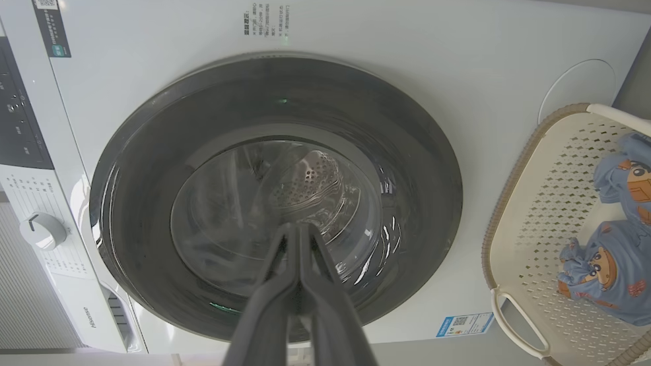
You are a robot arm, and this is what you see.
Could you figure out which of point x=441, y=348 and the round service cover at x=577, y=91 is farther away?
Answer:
Point x=441, y=348.
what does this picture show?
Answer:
a gripper in front of a white front-loading washing machine with its round door shut, and a pale basket holding blue cloth with cartoon prints off to the right.
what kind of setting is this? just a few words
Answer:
a laundry area
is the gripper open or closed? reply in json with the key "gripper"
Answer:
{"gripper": "closed"}
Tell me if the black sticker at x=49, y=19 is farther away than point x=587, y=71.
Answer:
Nope.
